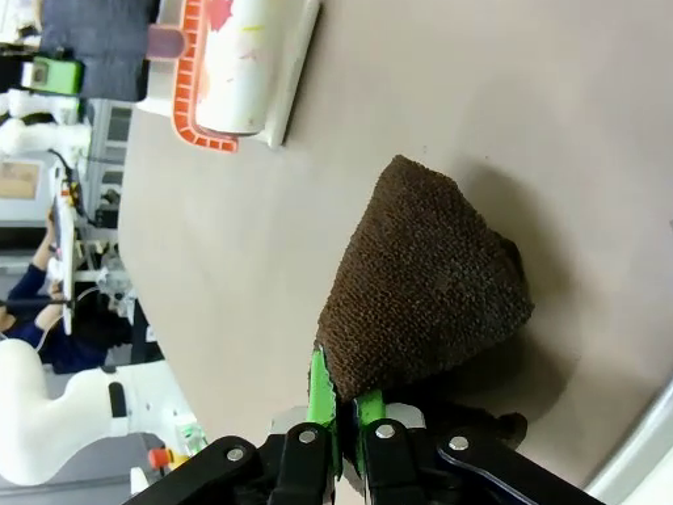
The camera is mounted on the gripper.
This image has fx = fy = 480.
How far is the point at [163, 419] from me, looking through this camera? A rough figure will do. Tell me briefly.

The point at [163, 419] appears at a camera distance of 70 centimeters.

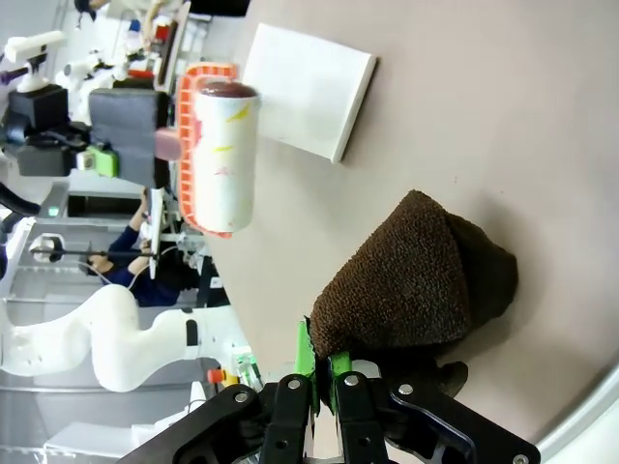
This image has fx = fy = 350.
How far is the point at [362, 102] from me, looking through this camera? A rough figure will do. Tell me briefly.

The point at [362, 102] appears at a camera distance of 31 centimeters.

